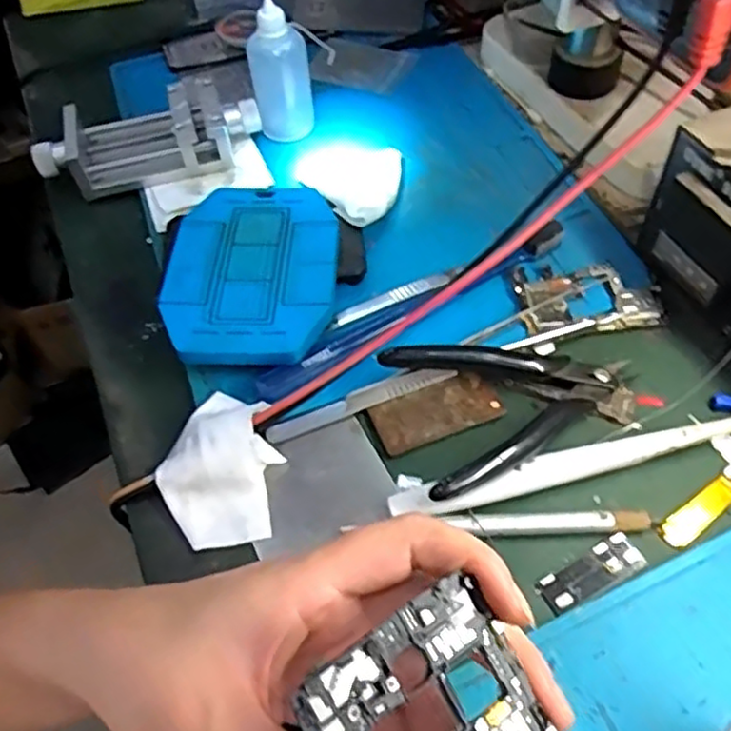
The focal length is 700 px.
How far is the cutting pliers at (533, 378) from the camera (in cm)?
32.1
